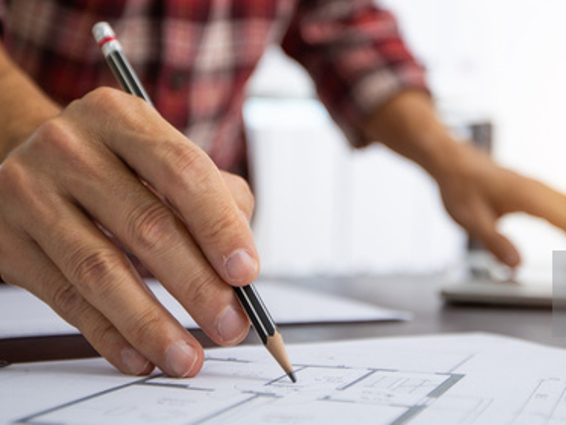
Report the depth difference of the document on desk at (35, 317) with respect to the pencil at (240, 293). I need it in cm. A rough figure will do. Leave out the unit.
14
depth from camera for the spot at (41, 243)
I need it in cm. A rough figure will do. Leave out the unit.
45
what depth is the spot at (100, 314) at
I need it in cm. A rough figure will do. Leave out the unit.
45
